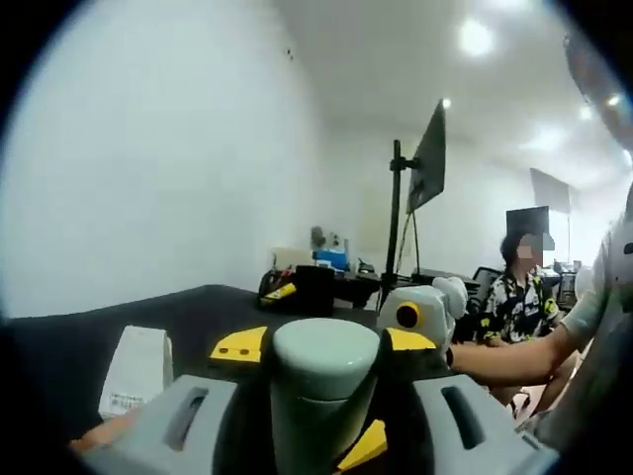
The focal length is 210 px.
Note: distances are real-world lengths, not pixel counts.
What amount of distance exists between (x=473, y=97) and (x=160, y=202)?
2.572 metres

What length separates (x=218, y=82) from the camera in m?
0.584

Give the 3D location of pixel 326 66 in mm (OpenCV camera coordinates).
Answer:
(54, -1583, 1461)

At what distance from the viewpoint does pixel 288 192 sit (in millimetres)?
1481

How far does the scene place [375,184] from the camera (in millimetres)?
2366

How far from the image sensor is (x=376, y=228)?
2361 mm

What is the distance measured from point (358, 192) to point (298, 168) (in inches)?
38.90

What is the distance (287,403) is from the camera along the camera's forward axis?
0.081 m

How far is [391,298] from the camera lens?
0.607 ft

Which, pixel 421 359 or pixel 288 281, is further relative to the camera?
pixel 288 281

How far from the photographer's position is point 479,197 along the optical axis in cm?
207.9

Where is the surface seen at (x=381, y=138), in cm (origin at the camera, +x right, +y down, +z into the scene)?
(75.4, -124.8, 233.6)

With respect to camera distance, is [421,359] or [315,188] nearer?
[421,359]

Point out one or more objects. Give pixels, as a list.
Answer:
- white box [136,370]

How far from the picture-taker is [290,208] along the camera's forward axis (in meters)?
1.556

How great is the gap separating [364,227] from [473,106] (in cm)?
195.3

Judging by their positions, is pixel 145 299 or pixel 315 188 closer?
pixel 145 299

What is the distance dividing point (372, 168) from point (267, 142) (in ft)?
5.255
